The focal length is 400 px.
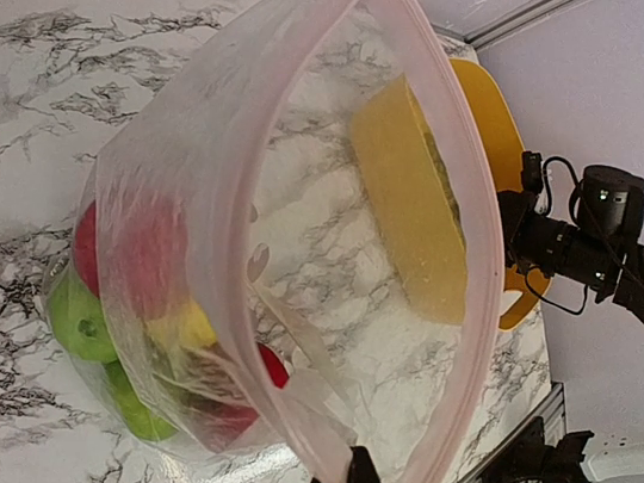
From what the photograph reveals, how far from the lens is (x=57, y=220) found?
28.3 cm

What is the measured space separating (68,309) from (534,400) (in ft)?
2.38

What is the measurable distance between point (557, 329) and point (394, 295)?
0.46 metres

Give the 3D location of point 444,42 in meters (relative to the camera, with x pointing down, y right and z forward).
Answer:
(-0.357, 0.214, 0.637)

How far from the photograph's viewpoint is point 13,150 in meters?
0.27

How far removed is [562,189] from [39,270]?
776mm

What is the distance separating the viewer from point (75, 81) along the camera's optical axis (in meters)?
0.30

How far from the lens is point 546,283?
46.5 centimetres

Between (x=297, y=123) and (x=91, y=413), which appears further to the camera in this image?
(x=297, y=123)

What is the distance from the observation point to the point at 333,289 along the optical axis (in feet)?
1.38

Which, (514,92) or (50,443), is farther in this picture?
(514,92)

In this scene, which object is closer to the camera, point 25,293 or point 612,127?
point 25,293

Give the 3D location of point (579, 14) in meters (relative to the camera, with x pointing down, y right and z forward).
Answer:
(-0.416, 0.457, 0.545)

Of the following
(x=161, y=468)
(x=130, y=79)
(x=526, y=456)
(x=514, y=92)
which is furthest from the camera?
(x=514, y=92)

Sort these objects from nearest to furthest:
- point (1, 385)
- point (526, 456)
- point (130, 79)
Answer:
point (1, 385)
point (130, 79)
point (526, 456)

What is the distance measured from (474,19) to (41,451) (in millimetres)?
872

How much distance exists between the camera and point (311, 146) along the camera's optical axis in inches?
16.93

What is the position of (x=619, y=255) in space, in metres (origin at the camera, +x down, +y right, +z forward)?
(0.012, 0.294, 0.323)

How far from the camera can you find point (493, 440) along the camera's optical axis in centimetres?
54.0

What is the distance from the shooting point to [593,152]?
0.59 meters

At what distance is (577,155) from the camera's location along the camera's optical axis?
613 mm

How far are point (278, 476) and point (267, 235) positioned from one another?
0.24m

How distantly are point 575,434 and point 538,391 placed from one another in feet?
0.50
